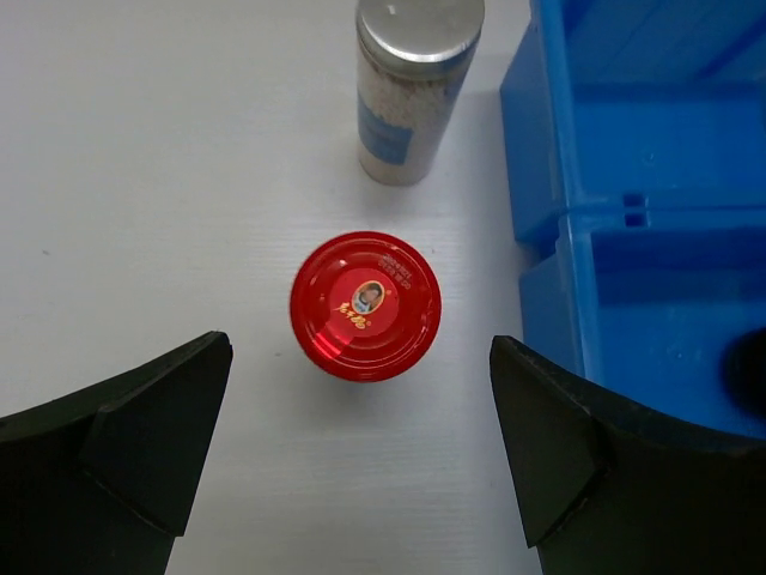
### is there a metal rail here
no

### Tell me if the tool tip is pointed at the loose red-lidded jar at (366, 304) with no more than 2 cm of miss. (Use "can't see it" if it's out of view.)
no

